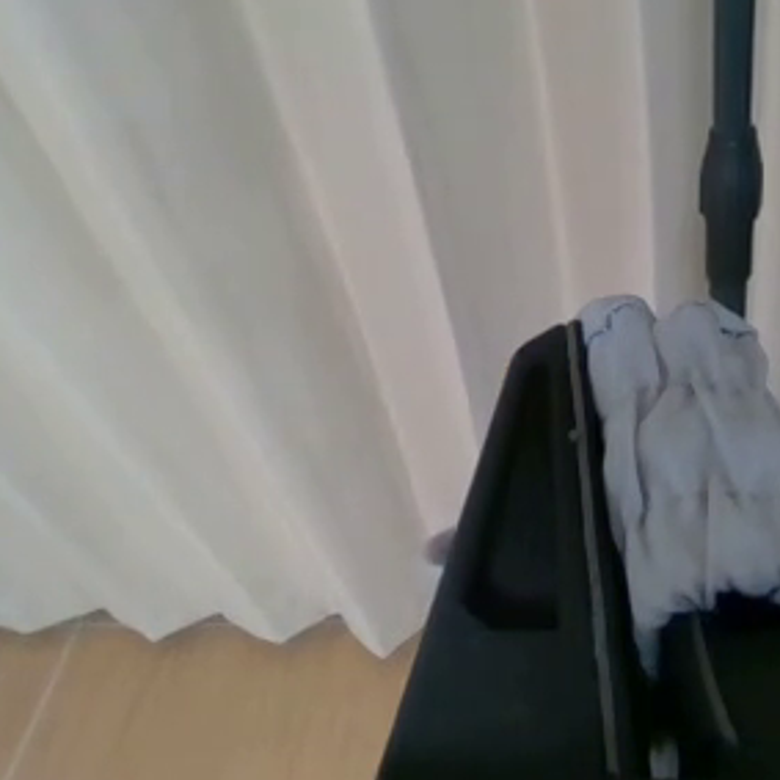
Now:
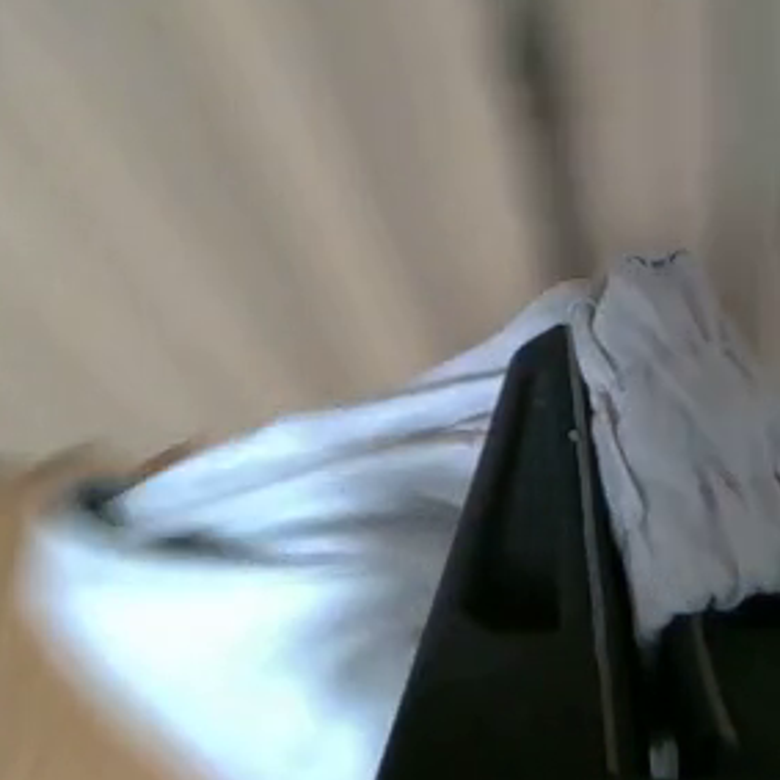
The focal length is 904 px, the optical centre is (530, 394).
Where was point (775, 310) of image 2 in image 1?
out of view
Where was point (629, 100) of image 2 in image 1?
out of view
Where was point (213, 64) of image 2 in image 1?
[301, 198]
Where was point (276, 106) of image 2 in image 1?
[371, 248]
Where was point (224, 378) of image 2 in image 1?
[263, 552]
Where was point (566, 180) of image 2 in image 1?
hidden
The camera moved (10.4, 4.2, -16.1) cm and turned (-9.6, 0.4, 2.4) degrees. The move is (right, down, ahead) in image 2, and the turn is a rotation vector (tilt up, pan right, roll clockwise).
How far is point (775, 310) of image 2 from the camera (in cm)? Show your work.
Match in image 1: out of view, so can't triangulate
Depth by eye ≈ 108.0 cm
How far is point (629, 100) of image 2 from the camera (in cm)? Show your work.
Match in image 1: out of view, so can't triangulate
Depth by eye ≈ 91.2 cm
